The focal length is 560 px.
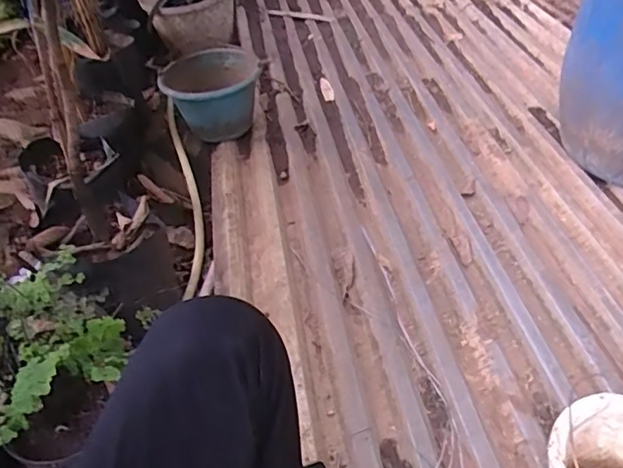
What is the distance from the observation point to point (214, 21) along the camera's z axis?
1530 mm

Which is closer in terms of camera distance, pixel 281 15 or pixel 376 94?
pixel 376 94

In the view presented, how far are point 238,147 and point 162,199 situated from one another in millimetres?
227

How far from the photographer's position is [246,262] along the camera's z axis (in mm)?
1076

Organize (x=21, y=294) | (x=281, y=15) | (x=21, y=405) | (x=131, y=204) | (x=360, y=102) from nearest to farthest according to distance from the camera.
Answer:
(x=21, y=405), (x=21, y=294), (x=131, y=204), (x=360, y=102), (x=281, y=15)

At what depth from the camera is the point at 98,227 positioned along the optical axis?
0.998 metres

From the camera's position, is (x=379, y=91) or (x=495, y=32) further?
(x=495, y=32)

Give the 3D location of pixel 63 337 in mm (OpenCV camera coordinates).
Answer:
(-339, 141, 754)

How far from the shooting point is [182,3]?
155.0 centimetres

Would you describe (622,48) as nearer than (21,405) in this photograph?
No

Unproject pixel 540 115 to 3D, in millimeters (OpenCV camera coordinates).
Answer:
(606, -313, 1499)

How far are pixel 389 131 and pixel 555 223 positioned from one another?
0.462 m

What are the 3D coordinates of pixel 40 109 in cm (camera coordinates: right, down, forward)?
(-76.0, -34.8, 154.1)

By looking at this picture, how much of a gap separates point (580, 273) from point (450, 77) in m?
0.792

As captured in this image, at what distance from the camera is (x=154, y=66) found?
1660 millimetres

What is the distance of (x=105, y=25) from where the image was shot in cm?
158.3

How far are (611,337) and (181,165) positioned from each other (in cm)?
95.1

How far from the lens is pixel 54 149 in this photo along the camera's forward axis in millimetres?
1212

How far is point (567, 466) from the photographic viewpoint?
59.6 cm

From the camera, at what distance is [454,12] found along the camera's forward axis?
6.748ft

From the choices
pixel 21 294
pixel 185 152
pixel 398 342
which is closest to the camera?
pixel 21 294

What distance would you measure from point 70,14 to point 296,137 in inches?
28.90

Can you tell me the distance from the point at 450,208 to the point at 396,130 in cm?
31.4
